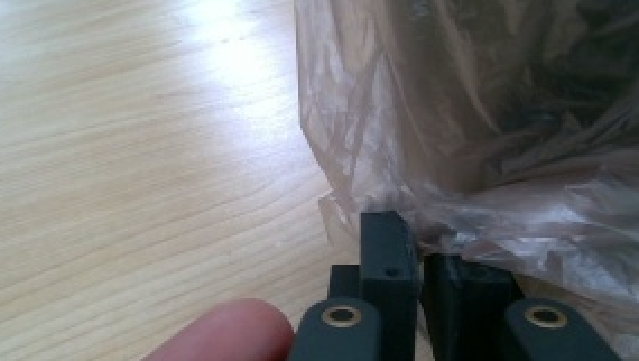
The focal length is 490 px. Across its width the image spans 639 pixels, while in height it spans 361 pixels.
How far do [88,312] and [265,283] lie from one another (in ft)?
0.207

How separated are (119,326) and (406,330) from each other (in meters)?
0.130

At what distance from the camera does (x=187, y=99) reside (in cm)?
27.1

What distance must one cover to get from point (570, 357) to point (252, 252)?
0.145 metres

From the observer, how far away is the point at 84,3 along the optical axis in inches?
14.77

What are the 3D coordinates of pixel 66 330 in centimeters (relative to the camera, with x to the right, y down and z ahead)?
(-8.7, 5.2, 17.4)

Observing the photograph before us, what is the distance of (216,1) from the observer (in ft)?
1.192

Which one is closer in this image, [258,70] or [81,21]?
[258,70]

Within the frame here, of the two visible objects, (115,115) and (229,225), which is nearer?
(229,225)

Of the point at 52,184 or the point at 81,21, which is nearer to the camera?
the point at 52,184

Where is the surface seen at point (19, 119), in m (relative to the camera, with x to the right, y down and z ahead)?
(-0.154, -0.031, 0.269)

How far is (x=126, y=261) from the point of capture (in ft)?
0.637

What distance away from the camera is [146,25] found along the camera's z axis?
0.340 meters

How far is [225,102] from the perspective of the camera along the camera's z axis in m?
0.266

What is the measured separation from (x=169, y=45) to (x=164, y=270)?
17.6 cm

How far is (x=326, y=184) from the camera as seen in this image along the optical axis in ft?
0.703

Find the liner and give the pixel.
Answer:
[593,167]

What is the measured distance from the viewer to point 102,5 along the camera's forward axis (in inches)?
14.60
